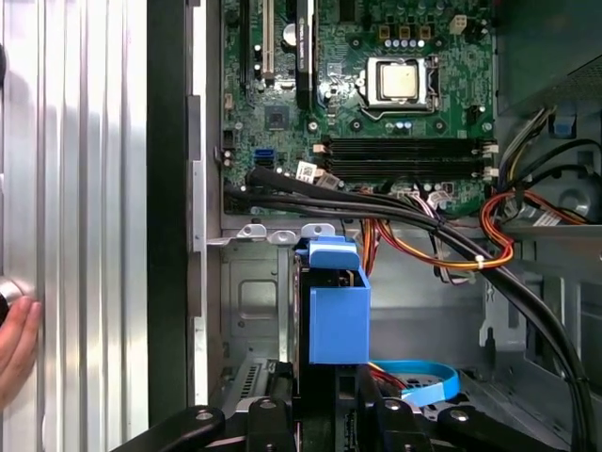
pixel (277, 388)-pixel (23, 45) closer to camera = Pixel (277, 388).
closer one (pixel (547, 72), pixel (246, 52)) = Pixel (547, 72).
estimated 3D distance, pixel (278, 281) to pixel (584, 291) = 22.8 centimetres.
pixel (253, 370) / pixel (547, 72) distance = 32.9 centimetres.
